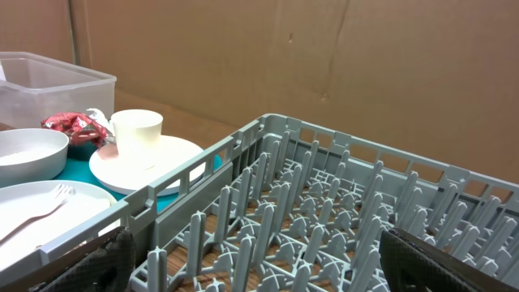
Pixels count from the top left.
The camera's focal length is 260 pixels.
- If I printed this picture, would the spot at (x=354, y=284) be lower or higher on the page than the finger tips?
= lower
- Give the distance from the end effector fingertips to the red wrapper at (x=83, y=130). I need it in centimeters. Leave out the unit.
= 42.8
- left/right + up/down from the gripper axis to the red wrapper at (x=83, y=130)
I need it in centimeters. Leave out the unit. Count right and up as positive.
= -27.9, -8.2
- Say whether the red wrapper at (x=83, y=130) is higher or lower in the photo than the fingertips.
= higher
